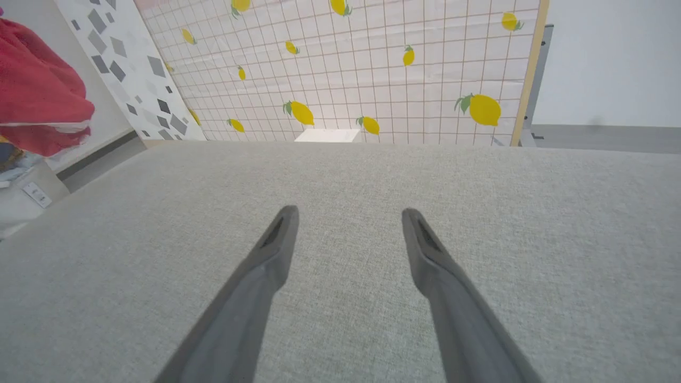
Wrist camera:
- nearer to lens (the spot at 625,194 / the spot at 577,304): the spot at 577,304
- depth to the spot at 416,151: 31.5 cm
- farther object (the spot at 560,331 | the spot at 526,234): the spot at 526,234
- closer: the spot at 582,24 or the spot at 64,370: the spot at 64,370
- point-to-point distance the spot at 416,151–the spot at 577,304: 21.0 cm
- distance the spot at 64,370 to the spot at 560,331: 30.9 cm
